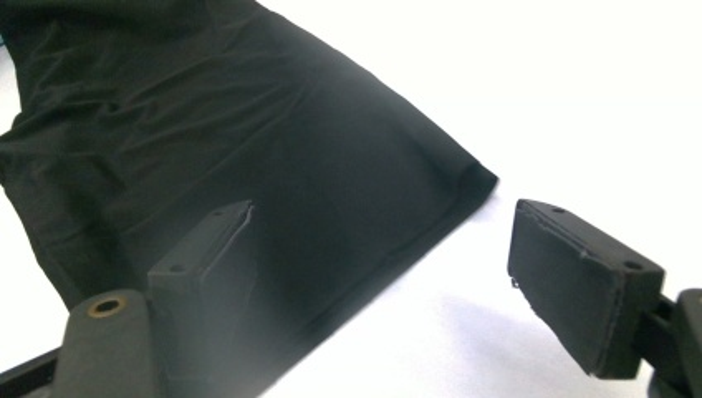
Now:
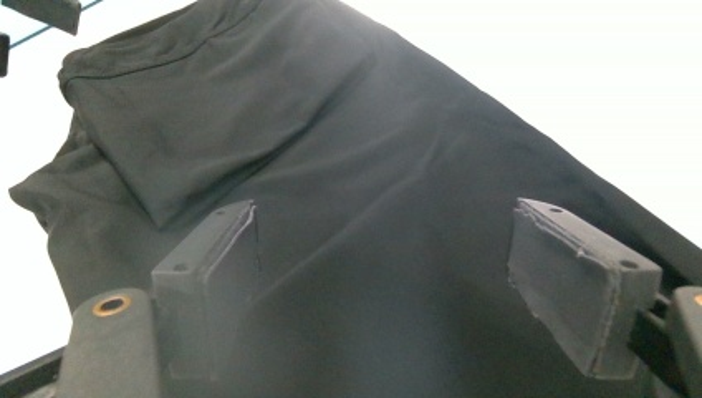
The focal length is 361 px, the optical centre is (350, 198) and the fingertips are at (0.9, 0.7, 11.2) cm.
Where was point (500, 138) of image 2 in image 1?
[361, 98]
